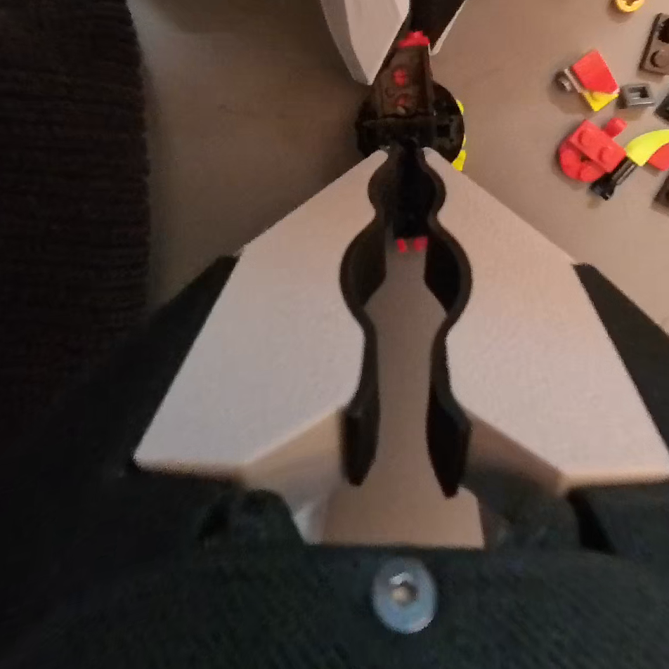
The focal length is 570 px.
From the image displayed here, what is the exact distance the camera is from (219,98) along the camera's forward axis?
17.3 centimetres

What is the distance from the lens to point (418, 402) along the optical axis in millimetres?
207

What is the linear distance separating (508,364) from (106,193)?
0.14m

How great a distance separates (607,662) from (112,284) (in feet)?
0.56

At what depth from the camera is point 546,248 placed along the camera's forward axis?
0.306 feet

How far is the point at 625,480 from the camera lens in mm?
65

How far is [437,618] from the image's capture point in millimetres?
55

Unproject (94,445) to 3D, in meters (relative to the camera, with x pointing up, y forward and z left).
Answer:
(-0.011, 0.075, 0.027)

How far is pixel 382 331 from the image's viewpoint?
19.8cm

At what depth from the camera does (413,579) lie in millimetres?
58

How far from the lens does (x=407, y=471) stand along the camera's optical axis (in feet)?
0.72

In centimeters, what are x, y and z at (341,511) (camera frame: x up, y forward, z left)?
(-6.2, 23.4, -0.5)

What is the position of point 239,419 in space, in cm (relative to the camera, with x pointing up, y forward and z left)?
(-0.9, 7.5, 1.1)

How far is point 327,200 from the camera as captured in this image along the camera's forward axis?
0.11 m
